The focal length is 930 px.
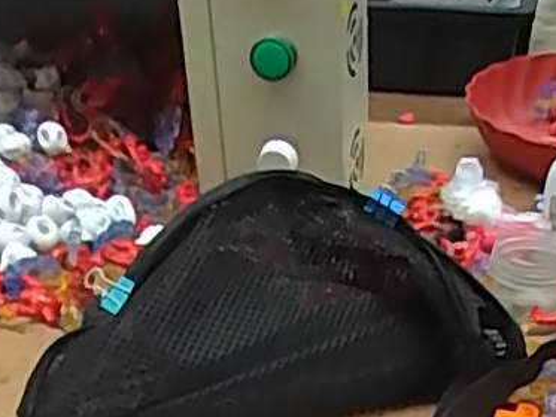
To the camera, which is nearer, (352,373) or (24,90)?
(352,373)

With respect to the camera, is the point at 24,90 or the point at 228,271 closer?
the point at 228,271

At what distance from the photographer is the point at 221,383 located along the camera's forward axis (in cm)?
46.0

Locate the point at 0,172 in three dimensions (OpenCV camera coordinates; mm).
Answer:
(-206, -26, 710)

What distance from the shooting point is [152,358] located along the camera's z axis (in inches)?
18.51

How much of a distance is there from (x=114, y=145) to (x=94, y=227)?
99 millimetres

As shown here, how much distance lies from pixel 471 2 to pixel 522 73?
33.8 centimetres

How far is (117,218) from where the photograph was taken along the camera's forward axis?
69.3cm

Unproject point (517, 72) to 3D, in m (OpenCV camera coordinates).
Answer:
(0.230, -0.130, 0.887)

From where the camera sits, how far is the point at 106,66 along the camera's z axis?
2.975 ft

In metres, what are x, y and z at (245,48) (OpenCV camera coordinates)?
(-0.022, -0.110, 0.650)

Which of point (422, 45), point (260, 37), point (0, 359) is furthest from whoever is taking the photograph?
point (422, 45)

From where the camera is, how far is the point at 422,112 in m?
0.963

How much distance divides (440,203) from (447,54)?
0.347 metres

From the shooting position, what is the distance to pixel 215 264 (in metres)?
0.498

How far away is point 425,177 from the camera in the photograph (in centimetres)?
72.8

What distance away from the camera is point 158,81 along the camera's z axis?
84.3cm

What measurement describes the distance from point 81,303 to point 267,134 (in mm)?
179

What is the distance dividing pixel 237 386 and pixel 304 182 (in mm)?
119

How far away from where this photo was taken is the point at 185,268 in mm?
491

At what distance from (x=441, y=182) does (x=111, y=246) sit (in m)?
0.251

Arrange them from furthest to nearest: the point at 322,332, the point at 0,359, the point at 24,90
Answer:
the point at 24,90
the point at 0,359
the point at 322,332
